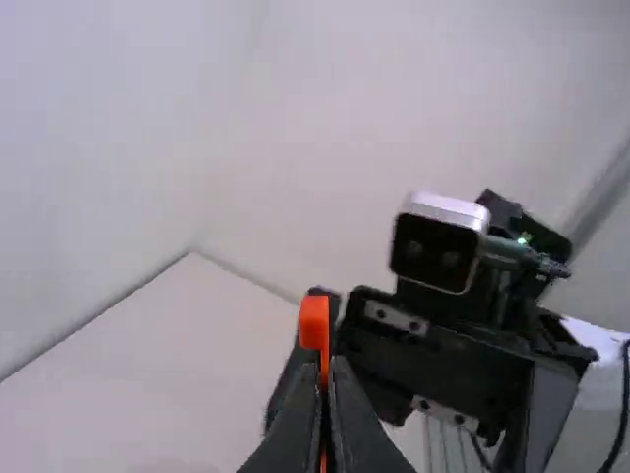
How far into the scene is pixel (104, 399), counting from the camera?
56.7 cm
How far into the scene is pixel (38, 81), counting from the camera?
41.0 cm
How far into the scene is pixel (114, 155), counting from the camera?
57.5 cm
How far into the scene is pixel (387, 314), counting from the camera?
21.3 cm
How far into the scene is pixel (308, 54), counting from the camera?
82.6 cm
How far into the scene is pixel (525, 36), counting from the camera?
73.5 cm
